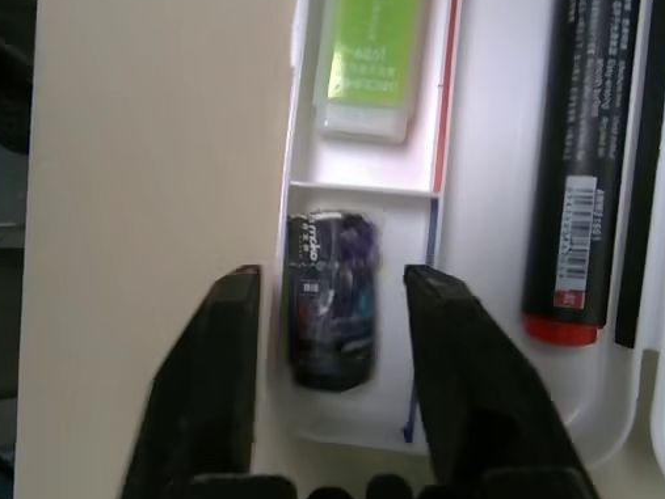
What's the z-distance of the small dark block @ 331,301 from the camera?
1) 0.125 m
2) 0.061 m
1)

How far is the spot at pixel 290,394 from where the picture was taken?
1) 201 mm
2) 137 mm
2)

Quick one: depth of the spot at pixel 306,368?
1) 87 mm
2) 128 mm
2)

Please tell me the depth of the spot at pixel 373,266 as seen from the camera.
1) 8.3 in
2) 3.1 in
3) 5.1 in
3)

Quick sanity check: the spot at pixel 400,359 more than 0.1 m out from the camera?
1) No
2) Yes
2)

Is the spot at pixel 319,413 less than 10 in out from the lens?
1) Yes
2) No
1)

